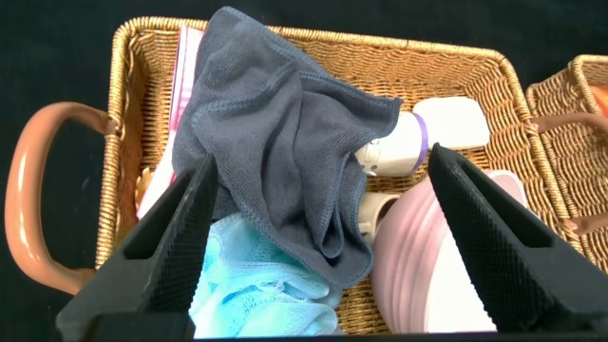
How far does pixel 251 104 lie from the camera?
20.2 centimetres

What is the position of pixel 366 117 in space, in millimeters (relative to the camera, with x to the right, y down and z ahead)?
(52, -40, 233)

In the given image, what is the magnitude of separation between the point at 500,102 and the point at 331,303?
30.6cm

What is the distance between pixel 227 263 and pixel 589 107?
446mm

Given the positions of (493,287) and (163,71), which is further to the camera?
(163,71)

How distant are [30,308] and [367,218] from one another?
0.273m

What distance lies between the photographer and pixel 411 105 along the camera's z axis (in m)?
0.374

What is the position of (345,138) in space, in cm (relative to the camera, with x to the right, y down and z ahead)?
(3.3, -2.2, 21.5)

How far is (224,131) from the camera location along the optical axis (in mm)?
175

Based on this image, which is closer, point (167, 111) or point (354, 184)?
point (354, 184)

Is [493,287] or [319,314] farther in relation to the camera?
[319,314]

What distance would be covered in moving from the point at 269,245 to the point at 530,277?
0.135 metres

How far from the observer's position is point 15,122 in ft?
0.882

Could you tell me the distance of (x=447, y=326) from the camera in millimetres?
228

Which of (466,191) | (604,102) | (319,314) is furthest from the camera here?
(604,102)

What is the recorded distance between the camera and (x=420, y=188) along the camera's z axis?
22.4 centimetres

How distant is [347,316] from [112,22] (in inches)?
14.84

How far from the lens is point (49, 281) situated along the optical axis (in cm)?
15.3

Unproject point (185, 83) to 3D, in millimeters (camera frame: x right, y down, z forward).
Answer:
(-78, -61, 214)

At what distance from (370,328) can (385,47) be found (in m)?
0.277

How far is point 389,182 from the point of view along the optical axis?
31.6 cm

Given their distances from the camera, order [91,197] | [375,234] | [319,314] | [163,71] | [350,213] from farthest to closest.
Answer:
[163,71]
[91,197]
[375,234]
[350,213]
[319,314]

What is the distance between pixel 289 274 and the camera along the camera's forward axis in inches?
7.06
